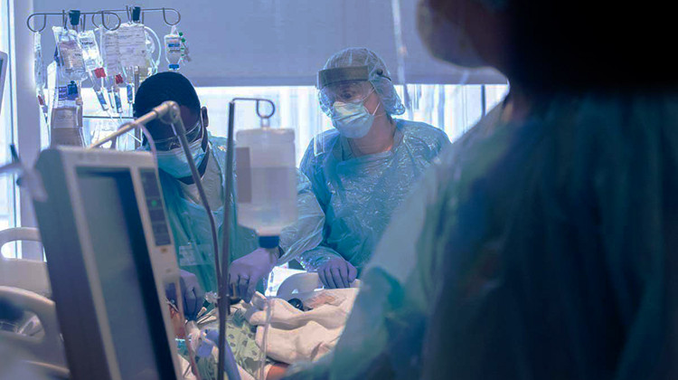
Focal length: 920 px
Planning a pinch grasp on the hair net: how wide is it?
roughly 0.24m

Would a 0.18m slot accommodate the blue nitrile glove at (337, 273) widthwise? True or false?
true

